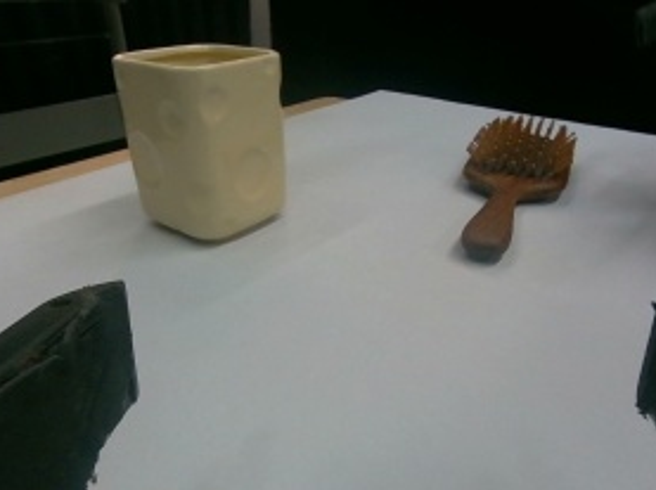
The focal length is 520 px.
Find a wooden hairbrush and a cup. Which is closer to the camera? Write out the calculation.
Wooden hairbrush: at (517, 166), depth ≈ 41.5 cm
Cup: at (200, 88), depth ≈ 28.2 cm
Comparison: 28.2 < 41.5
Closer to the camera: cup
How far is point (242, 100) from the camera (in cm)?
30.4
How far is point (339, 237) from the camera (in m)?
0.350
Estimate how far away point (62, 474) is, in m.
0.067
